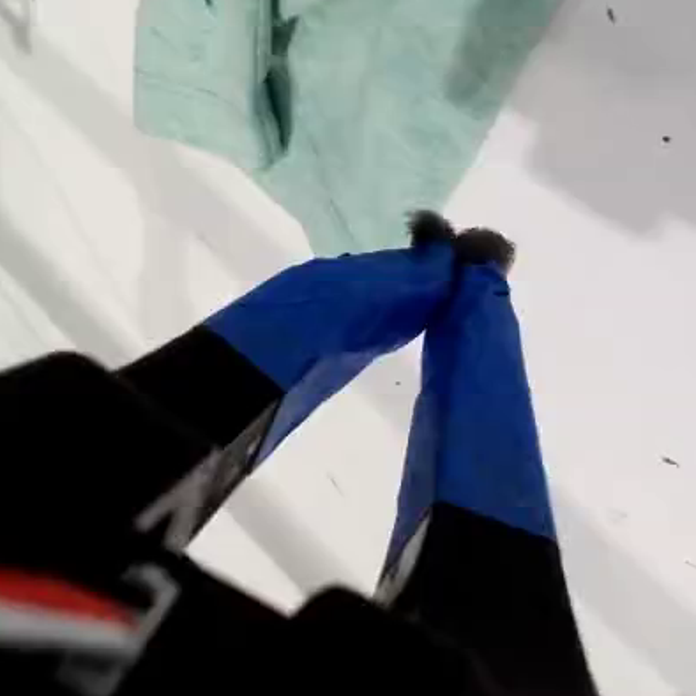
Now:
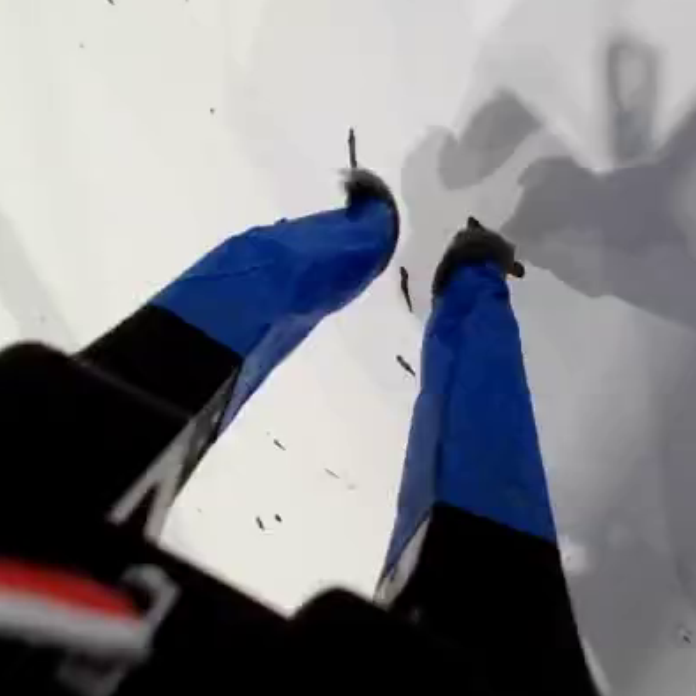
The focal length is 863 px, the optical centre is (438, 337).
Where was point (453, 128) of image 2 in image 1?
out of view
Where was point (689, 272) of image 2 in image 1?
out of view
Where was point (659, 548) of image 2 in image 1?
out of view
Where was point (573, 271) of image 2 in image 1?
out of view
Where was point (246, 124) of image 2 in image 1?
out of view
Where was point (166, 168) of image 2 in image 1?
[614, 228]
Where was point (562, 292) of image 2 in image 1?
out of view
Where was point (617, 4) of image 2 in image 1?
out of view
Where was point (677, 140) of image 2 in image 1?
out of view
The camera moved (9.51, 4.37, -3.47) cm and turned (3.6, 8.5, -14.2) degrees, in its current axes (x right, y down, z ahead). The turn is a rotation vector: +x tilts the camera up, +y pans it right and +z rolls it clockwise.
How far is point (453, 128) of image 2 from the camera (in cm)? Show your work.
Same point in image 1: out of view, so can't triangulate
Estimated depth ≈ 17.8 cm
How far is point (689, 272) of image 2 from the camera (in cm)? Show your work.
Same point in image 1: out of view, so can't triangulate
Estimated depth ≈ 15.3 cm
